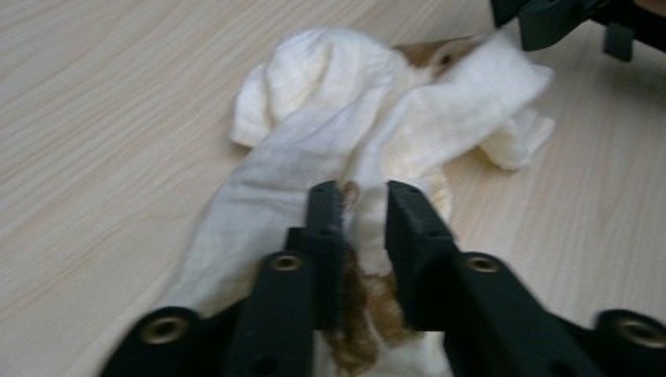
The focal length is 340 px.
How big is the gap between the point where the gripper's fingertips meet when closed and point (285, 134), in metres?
0.053

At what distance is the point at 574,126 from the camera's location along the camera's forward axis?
215 mm

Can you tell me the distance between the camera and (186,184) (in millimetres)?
160

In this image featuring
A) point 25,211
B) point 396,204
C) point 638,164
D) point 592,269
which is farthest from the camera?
point 638,164

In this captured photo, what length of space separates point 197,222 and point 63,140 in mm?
80

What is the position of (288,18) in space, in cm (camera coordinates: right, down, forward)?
(-3.1, -11.7, 23.3)

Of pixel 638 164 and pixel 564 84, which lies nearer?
pixel 638 164

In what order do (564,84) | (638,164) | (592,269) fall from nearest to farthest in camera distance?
1. (592,269)
2. (638,164)
3. (564,84)

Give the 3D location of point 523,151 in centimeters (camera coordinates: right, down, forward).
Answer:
(9.9, -1.9, 17.7)

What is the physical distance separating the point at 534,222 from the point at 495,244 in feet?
0.093

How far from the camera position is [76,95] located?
0.583 feet

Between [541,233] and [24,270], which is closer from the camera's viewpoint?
[24,270]

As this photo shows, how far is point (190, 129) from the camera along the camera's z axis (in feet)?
0.577

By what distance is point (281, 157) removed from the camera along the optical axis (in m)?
0.131

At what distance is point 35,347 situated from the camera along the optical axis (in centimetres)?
12.1

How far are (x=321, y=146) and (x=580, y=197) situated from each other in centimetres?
15.5

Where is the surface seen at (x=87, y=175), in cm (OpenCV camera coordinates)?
(-11.3, -0.6, 15.6)

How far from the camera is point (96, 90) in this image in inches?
7.13

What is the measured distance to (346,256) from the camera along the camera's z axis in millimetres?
94

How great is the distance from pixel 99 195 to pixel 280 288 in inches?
5.16

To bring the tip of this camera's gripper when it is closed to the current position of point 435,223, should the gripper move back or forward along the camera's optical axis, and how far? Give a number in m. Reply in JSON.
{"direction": "back", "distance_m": 0.032}

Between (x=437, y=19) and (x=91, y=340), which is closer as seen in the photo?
(x=91, y=340)

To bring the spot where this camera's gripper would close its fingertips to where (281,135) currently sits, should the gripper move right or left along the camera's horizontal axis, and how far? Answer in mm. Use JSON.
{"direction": "left", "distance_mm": 31}

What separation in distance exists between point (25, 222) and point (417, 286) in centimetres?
16.2

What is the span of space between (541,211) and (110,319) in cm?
20.4

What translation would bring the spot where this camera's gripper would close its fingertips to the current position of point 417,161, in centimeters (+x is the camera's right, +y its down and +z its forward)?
(2.3, -1.8, 1.9)

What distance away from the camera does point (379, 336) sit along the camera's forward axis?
8.9 cm
